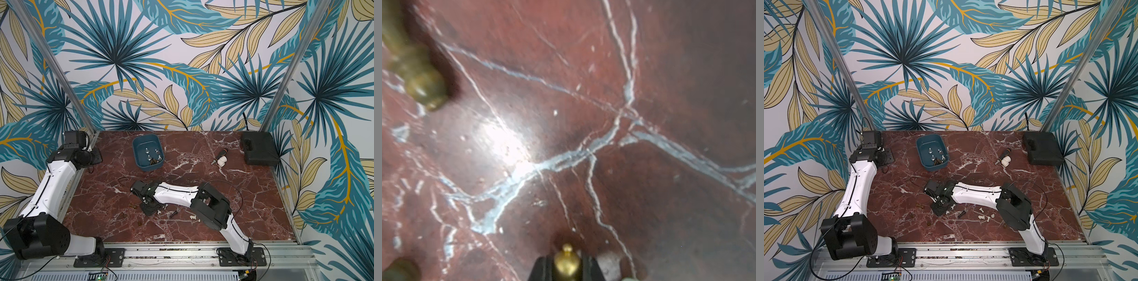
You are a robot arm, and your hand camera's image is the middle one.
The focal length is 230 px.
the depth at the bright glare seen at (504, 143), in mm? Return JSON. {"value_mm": 93}
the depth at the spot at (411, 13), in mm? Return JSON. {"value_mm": 84}
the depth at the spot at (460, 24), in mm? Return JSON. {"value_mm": 83}
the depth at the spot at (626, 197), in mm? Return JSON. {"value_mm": 94}
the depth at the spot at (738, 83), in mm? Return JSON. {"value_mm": 81}
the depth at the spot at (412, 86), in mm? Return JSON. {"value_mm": 78}
